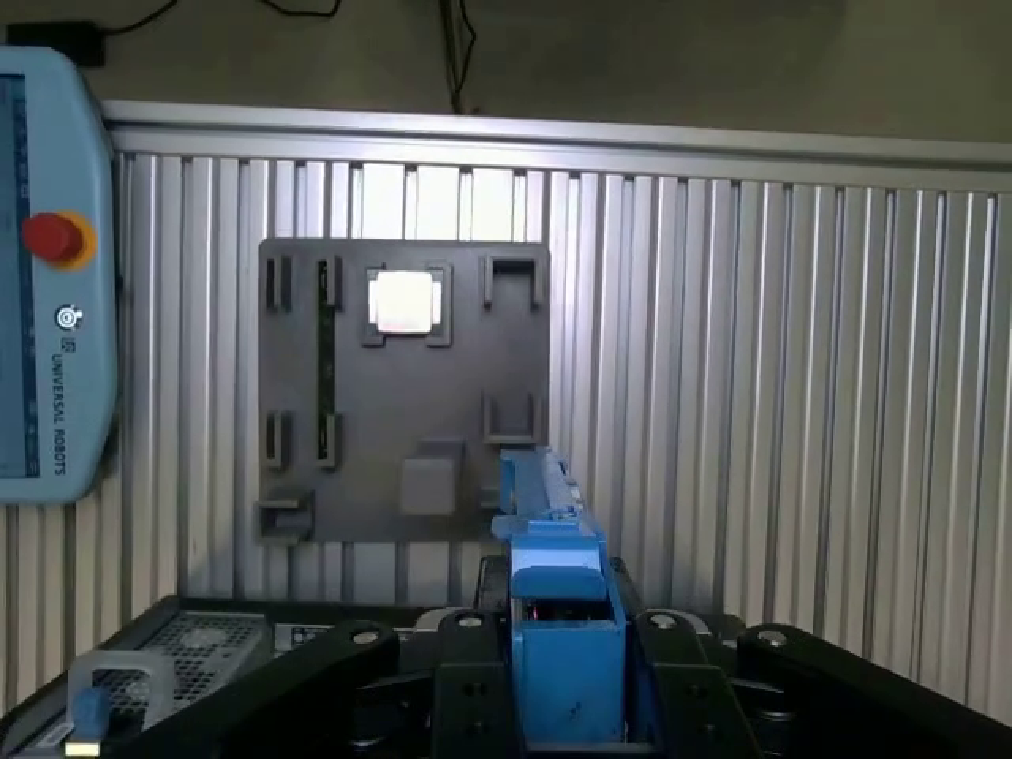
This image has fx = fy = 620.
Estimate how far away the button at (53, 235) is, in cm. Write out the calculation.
Actual span ≈ 3.0 cm
Edges: (35, 254), (69, 220)
Apparent span = sqrt((69 - 35)^2 + (254 - 220)^2) = 48 px
Depth = focal length * actual span / apparent span = 620 * 3.0 / 48 = 38.8 cm
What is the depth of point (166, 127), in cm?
43.6
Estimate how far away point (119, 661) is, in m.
0.309
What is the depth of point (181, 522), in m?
0.447
